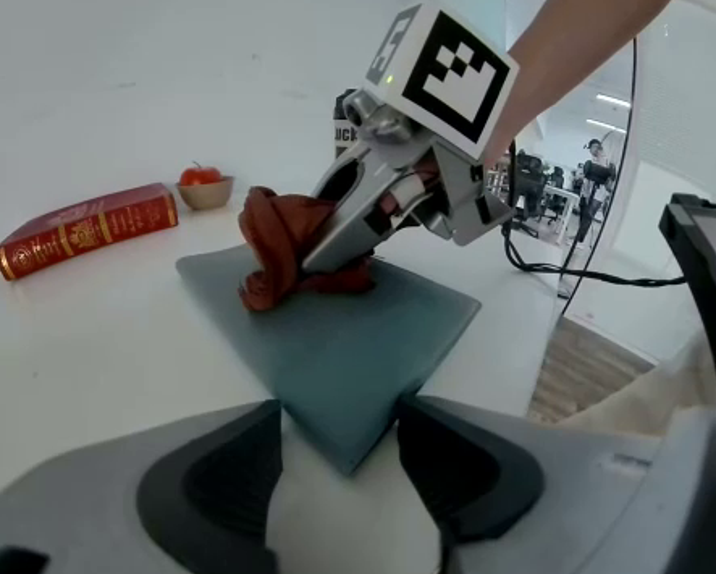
1. Can you see whether the spot at pixel 429,254 or the spot at pixel 409,401 is farther from the camera?
Of the pair the spot at pixel 429,254 and the spot at pixel 409,401, the one farther out is the spot at pixel 429,254.
2. Out of the spot at pixel 388,301 and the spot at pixel 425,495, which one is the farther away?
Of the spot at pixel 388,301 and the spot at pixel 425,495, the one sitting further away is the spot at pixel 388,301.
3. Camera-to-spot at pixel 270,170 range? A rough figure will do.
The camera sees the spot at pixel 270,170 at a depth of 56 cm.
4. What is the depth value of the spot at pixel 277,332? A rough figure will do.
From where the picture was taken, the spot at pixel 277,332 is about 14 cm away.
5. What distance is the spot at pixel 424,189 from the camera at? A rough figure will do.
The spot at pixel 424,189 has a depth from the camera of 15 cm.
6. In the actual world, the spot at pixel 425,495 is how far from the spot at pixel 424,189? A rough figure will do.
The spot at pixel 424,189 lies at a distance from the spot at pixel 425,495 of about 16 cm.
